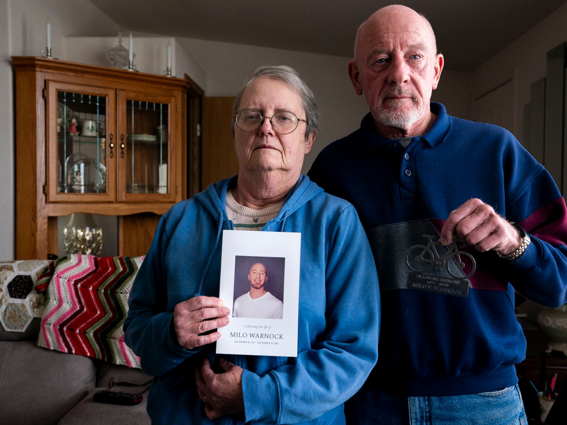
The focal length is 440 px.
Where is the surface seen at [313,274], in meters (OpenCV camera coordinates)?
(0.06, 0.13, 0.95)

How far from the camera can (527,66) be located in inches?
128

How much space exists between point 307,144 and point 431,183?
322mm

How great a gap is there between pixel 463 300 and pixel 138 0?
356 centimetres

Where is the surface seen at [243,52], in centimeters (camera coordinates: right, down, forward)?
(-41, -164, 458)

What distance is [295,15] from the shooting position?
140 inches

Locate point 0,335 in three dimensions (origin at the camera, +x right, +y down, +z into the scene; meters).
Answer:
(-1.38, 0.60, 2.20)

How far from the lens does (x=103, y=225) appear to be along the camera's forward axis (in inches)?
142

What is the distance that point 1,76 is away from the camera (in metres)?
3.00

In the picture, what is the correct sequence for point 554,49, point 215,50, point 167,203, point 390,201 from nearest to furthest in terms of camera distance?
point 390,201
point 554,49
point 167,203
point 215,50

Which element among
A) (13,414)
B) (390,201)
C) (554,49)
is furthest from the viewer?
(554,49)

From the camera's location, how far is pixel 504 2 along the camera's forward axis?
9.23ft

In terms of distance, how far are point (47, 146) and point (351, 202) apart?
273 centimetres

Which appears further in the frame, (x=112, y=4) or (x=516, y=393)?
(x=112, y=4)

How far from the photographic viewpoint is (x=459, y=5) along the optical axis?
2932 mm

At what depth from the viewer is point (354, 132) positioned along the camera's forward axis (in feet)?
4.21

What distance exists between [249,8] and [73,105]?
1532 millimetres

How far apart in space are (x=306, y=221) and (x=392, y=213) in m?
0.21

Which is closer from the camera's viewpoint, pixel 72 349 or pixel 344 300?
pixel 344 300

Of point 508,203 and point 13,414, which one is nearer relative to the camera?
point 508,203

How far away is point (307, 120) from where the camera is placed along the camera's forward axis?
1096 mm

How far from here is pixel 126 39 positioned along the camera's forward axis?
12.0ft

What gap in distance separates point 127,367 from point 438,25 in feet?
10.1
